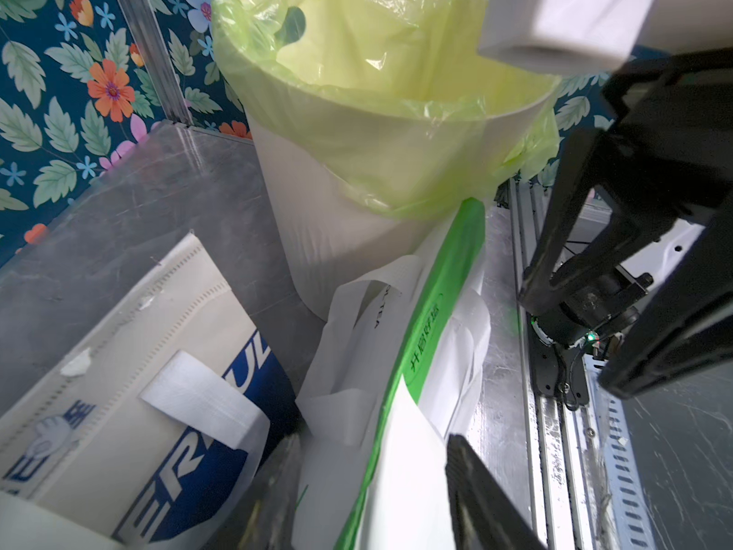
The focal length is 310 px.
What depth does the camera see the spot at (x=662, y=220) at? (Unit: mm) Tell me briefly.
132 millimetres or so.
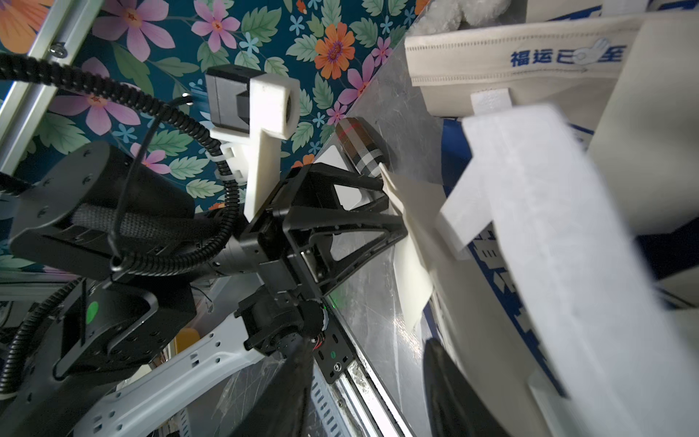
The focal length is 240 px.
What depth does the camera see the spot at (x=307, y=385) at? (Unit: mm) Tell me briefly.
99 millimetres or so.
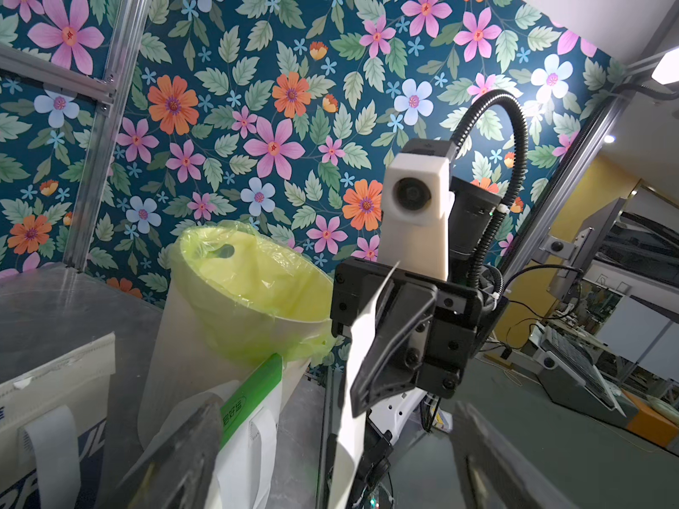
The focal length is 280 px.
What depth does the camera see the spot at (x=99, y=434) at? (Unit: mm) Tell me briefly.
267 millimetres or so.
